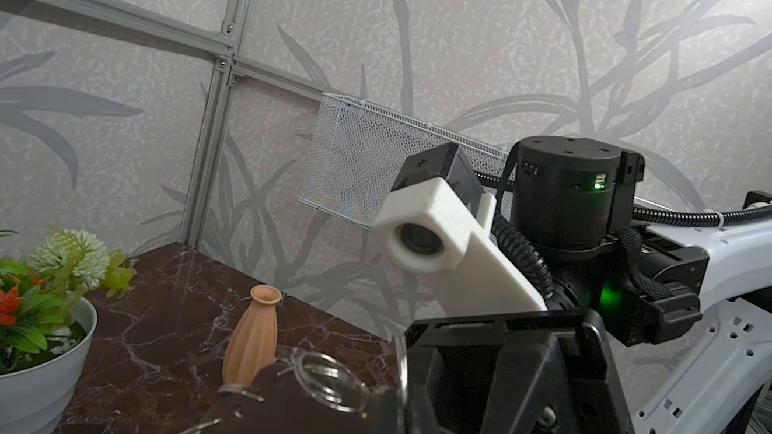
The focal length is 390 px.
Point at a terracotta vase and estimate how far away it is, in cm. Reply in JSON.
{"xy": [252, 343], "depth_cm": 48.7}
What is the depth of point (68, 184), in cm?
57.9
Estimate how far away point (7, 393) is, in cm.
30.9
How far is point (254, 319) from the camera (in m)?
0.488
